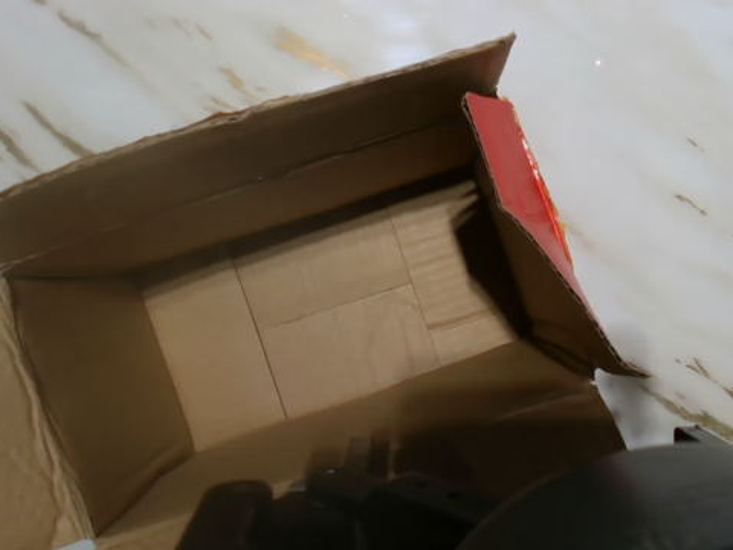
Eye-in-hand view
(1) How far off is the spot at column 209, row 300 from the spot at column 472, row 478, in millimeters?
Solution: Roughly 218 mm in a straight line.
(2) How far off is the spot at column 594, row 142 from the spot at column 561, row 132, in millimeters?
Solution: Roughly 22 mm in a straight line.
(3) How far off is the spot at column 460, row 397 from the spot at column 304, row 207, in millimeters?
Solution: Roughly 136 mm in a straight line.
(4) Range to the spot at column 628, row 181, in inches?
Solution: Estimated at 16.4 in.
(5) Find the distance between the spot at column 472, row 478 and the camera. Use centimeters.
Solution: 26.7 cm from the camera.
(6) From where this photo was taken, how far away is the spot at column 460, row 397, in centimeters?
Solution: I'd estimate 31.9 cm.
